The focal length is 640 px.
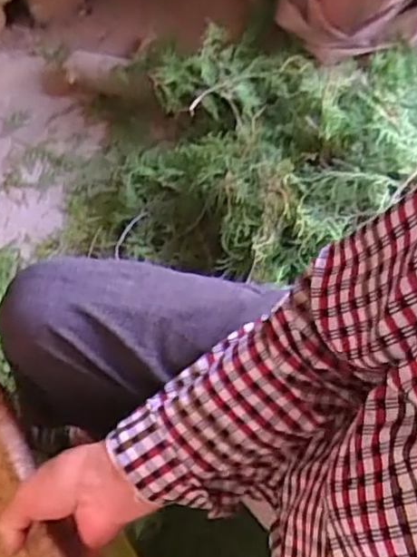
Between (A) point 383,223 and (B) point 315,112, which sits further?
(B) point 315,112

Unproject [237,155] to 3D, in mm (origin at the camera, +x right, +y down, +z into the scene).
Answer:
(39, -164, 870)

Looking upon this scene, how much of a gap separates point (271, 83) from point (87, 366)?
2.183 feet

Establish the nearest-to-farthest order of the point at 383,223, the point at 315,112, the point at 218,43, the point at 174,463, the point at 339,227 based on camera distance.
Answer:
the point at 383,223 < the point at 174,463 < the point at 339,227 < the point at 315,112 < the point at 218,43

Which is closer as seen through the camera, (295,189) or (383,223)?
(383,223)

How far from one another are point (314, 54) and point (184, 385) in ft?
2.501

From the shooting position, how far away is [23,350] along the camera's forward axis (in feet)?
1.471

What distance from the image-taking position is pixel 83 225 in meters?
0.957

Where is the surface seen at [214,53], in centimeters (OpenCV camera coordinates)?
(0.9, -32.3, 94.2)

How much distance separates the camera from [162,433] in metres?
0.420

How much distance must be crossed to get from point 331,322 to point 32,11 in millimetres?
928

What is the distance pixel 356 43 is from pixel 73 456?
2.743 ft

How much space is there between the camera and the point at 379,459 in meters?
0.312

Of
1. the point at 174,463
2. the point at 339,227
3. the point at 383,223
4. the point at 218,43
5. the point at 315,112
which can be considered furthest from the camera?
the point at 218,43

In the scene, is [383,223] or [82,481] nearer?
[383,223]

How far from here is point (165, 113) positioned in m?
0.986

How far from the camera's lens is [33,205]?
39.07 inches

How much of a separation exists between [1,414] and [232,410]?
0.182 metres

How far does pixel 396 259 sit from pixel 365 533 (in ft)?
0.449

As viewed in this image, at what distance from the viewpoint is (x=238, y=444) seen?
0.416 metres

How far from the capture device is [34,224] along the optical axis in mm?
967

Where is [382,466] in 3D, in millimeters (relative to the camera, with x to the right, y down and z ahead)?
(86, 93, 308)

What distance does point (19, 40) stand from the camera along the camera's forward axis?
1.127 metres
